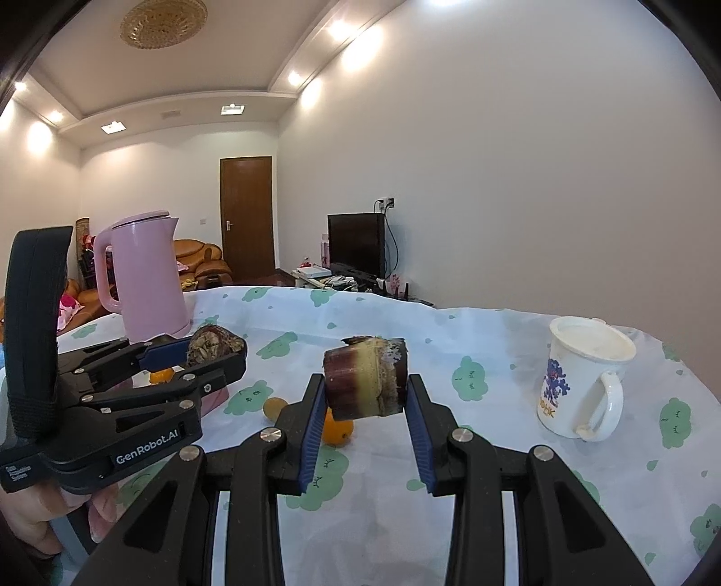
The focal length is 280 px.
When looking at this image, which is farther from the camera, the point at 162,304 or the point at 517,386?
the point at 162,304

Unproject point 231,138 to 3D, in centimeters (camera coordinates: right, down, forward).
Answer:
(-214.6, -277.6, 345.4)

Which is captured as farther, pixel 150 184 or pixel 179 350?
pixel 150 184

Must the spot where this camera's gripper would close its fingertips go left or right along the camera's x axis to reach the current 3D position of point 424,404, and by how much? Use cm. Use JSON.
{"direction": "right", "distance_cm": 2.1}

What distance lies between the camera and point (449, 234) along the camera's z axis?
1.443m

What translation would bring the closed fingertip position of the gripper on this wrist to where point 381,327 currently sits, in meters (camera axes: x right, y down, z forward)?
(0.022, -0.013, 0.252)

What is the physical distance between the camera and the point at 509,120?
0.939m

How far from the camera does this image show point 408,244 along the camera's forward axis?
1.739m

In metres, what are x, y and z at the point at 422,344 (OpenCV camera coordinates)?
(0.074, 0.044, 0.350)

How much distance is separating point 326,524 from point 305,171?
11.296 feet

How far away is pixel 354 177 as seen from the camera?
2131mm

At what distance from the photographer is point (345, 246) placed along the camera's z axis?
84.55 inches

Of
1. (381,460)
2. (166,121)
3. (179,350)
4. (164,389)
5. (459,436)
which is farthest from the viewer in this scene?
(166,121)

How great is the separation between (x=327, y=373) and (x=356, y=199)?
224.2cm

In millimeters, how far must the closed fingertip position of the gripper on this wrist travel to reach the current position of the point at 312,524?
113

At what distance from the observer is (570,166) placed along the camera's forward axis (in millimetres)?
780

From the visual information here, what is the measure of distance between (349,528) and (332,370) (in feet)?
0.392

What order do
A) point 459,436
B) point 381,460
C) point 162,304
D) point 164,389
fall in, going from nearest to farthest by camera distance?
point 459,436
point 164,389
point 381,460
point 162,304

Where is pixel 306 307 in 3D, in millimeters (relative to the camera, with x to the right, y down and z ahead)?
(-91, -5, 429)

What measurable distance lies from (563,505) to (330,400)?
0.321 feet

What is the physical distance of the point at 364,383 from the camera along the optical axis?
4.43 inches

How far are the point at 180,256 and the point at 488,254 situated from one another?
368.8cm

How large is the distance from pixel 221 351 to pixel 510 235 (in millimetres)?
1286

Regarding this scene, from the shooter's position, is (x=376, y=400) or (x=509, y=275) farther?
(x=509, y=275)

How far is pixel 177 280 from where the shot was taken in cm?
41.9

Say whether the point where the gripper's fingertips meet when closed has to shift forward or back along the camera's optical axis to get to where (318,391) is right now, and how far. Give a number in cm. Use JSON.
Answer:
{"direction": "back", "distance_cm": 2.2}

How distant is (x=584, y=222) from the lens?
31.48 inches
